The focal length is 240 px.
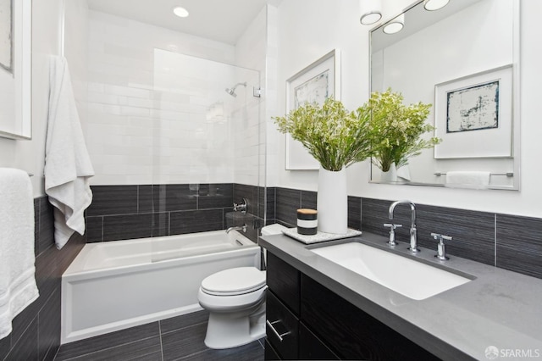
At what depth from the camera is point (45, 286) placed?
1365 mm

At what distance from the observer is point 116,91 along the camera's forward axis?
2.54 metres

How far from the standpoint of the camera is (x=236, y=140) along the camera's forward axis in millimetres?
2666

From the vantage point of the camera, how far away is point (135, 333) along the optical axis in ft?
5.88

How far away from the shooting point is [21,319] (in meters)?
1.10

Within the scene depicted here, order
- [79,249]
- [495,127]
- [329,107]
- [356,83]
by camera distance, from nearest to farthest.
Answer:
[495,127]
[329,107]
[356,83]
[79,249]

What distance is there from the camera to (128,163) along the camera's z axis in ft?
8.50

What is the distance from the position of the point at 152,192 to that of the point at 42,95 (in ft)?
4.63

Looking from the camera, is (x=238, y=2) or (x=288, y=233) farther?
(x=238, y=2)

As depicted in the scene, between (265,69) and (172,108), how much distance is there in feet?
3.40

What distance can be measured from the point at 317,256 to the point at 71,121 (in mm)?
1672

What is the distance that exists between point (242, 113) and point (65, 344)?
93.4 inches

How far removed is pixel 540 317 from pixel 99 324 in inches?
93.7

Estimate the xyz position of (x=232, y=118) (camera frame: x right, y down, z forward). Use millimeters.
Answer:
(-424, -685, 2652)

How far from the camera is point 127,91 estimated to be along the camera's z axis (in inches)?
102

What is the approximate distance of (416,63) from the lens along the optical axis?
1.17 metres

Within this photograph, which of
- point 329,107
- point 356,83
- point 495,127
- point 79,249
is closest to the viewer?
point 495,127

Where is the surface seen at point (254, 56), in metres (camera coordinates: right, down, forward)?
(-0.18, -1.35, 2.62)

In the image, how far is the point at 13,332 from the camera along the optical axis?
3.37 feet

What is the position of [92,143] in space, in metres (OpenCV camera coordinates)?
(-1.82, -0.38, 2.46)

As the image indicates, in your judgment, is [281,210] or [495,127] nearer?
[495,127]

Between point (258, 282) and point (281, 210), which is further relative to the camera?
point (281, 210)

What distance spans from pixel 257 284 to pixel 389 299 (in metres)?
1.21
